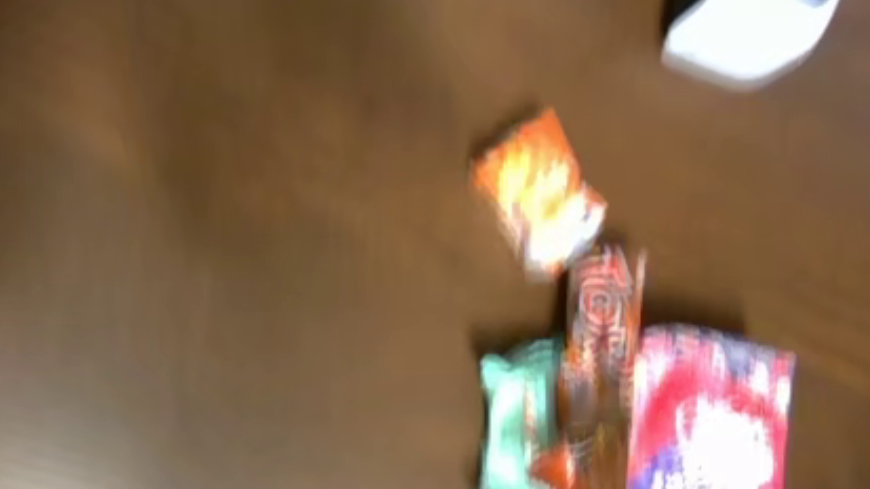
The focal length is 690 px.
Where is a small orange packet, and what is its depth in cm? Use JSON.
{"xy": [527, 173], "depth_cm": 38.5}
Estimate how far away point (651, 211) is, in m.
0.456
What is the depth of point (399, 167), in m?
0.393
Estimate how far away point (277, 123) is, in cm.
36.9
